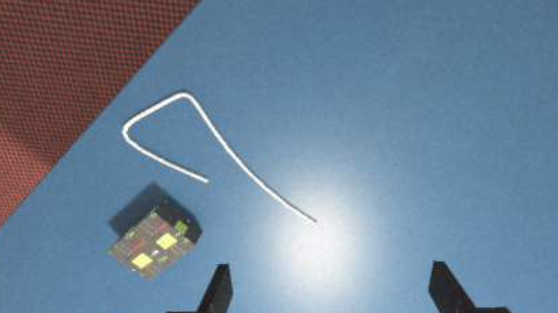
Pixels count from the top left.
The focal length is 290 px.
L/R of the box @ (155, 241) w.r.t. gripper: left
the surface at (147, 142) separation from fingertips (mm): 359
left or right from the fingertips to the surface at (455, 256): right
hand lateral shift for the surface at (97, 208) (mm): 339 left
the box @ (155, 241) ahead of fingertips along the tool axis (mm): 244
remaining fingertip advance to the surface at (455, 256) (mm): 295
